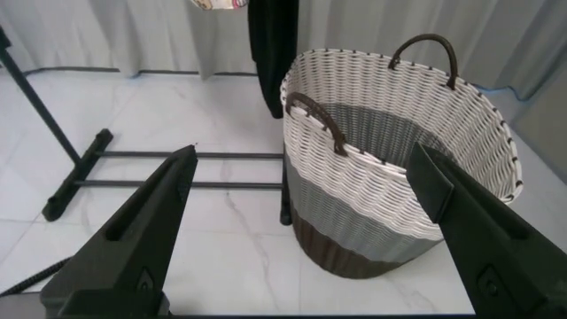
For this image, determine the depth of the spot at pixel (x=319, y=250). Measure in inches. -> around 29.0 in
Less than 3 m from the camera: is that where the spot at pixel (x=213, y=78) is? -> yes
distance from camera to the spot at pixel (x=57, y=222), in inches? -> around 34.3 in
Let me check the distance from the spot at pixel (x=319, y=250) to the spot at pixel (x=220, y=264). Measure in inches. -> around 11.1 in
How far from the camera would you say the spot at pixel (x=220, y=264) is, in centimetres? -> around 80.2 cm
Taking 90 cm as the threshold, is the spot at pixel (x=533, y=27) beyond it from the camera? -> yes
